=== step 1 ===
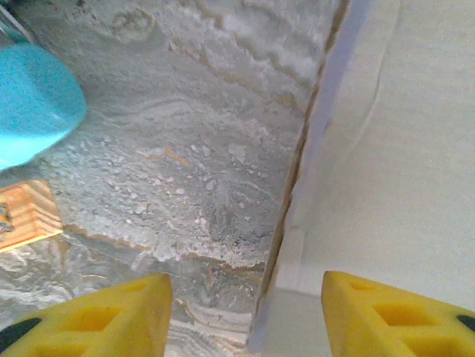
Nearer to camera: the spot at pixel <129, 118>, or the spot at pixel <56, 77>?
The spot at pixel <56, 77>
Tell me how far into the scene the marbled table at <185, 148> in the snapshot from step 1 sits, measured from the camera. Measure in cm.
About 14.6cm
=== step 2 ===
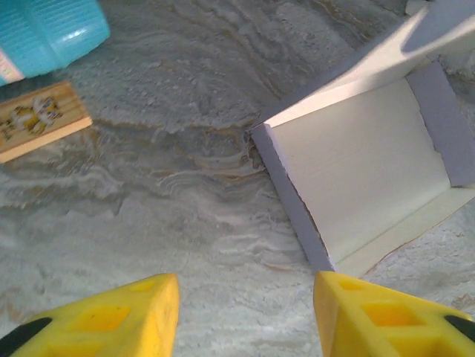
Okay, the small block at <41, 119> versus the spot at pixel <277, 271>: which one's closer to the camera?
The small block at <41, 119>
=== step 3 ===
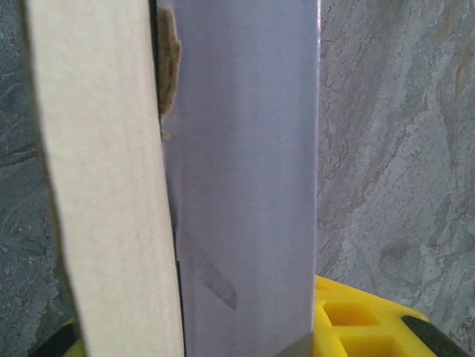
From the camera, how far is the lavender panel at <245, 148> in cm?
About 5.2cm
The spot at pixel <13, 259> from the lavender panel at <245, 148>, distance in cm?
About 22.1cm
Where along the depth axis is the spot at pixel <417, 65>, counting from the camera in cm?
About 18.0cm
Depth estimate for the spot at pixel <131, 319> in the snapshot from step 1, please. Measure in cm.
About 6.5cm
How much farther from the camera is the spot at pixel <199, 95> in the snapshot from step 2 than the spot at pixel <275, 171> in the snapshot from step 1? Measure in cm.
9.1cm
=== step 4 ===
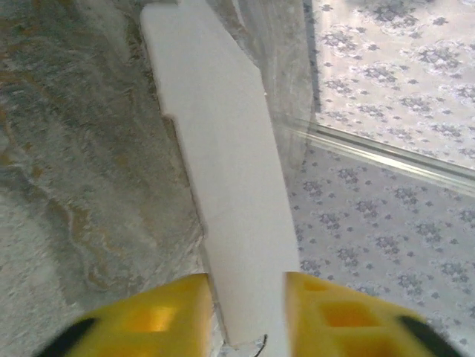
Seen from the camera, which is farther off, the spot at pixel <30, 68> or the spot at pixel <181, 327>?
The spot at pixel <30, 68>
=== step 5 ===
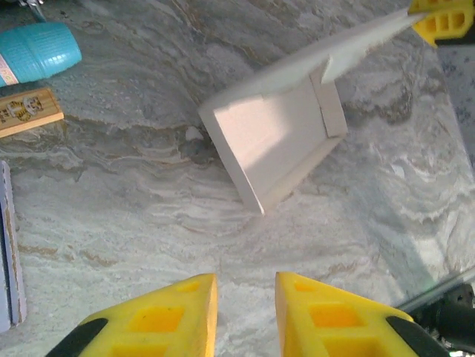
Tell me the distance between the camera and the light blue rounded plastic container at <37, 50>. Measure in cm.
About 25.5cm
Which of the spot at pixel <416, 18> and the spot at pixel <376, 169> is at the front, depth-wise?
The spot at pixel <416, 18>
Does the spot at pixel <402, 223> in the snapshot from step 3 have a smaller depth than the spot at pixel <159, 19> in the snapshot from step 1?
No
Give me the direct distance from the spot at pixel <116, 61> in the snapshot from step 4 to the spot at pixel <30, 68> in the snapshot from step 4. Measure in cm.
About 4.3cm
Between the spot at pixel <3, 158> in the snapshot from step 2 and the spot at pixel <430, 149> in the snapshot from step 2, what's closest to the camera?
The spot at pixel <3, 158> in the snapshot from step 2
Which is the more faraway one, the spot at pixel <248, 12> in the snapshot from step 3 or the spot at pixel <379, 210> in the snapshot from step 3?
The spot at pixel <379, 210> in the snapshot from step 3
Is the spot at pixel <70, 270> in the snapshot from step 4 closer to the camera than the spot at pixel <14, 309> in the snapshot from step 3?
Yes
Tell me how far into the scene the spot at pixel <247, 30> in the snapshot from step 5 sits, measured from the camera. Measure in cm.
About 41.4cm
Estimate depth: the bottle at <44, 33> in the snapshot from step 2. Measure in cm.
About 16.6cm
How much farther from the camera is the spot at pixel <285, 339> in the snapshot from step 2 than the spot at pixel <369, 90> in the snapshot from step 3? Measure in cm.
4.6cm
